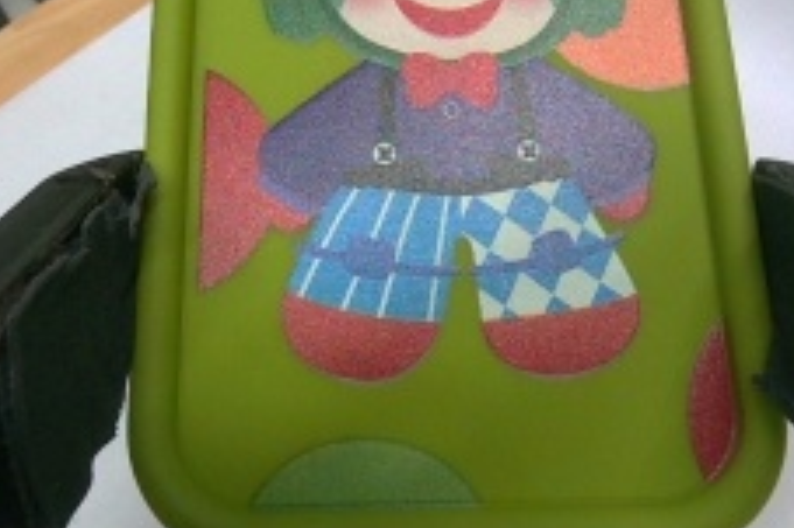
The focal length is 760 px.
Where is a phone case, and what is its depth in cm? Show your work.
Location: (452, 323)
Edge pixels: (152, 159), (746, 159)
Size in pixels = 746 - 152 = 594 px
Real size ≈ 6.8 cm
Distance = focal length * real size / size in pixels = 760 * 6.8 / 594 = 8.7 cm
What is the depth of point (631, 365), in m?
0.08
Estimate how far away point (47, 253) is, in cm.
6.8
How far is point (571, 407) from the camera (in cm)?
8.1
